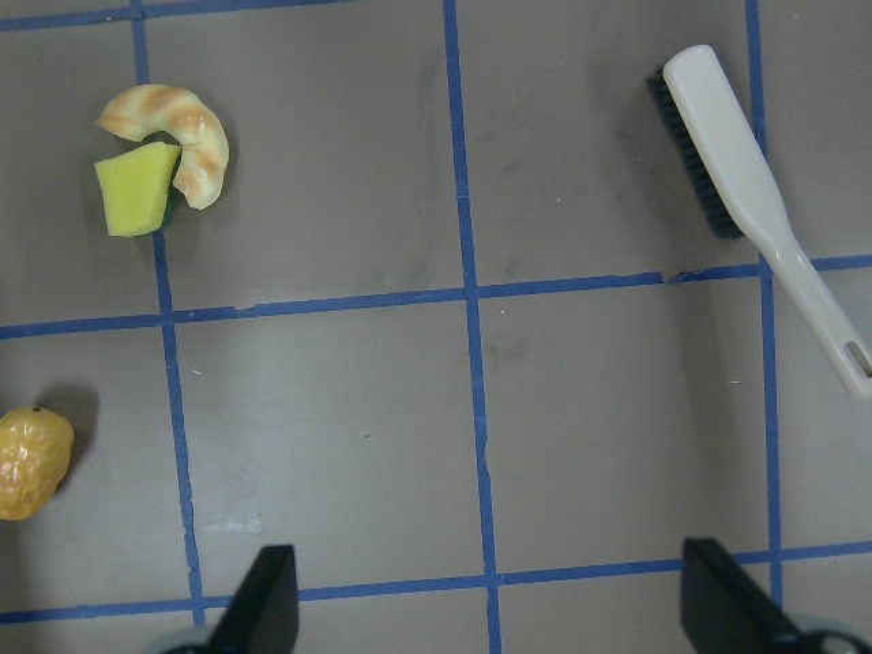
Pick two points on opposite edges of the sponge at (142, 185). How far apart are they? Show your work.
Real size ≈ 6.2 cm
Edge pixels: (136, 148), (151, 231)
Size in pixels = sqrt((151 - 136)^2 + (231 - 148)^2) = 84 px
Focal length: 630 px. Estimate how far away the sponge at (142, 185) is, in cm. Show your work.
Depth = focal length * real size / size in pixels = 630 * 6.2 / 84 = 46.5 cm
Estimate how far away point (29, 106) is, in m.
0.49
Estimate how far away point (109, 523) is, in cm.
51.8
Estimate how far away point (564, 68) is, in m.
0.49
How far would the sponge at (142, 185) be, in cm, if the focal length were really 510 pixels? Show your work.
Depth = focal length * real size / size in pixels = 510 * 6.2 / 84 = 37.6 cm
